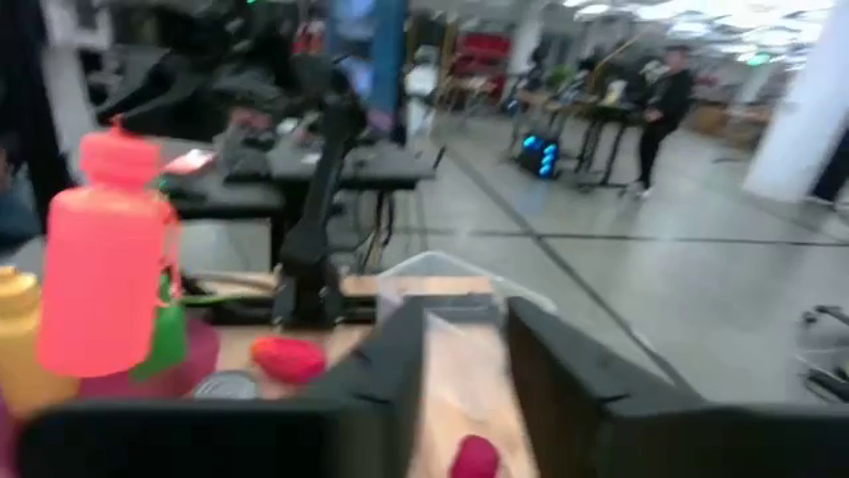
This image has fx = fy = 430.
If the arm picks up objects in order from the right of the image to the left, which does it grab first, the green bottle @ (169, 344) or the yellow bottle @ (33, 389)? -> The green bottle
Suppose the yellow bottle @ (33, 389) and the green bottle @ (169, 344) swapped positions. From the camera's view, which side of the yellow bottle @ (33, 389) would the green bottle @ (169, 344) sit on, left or right? -> Left
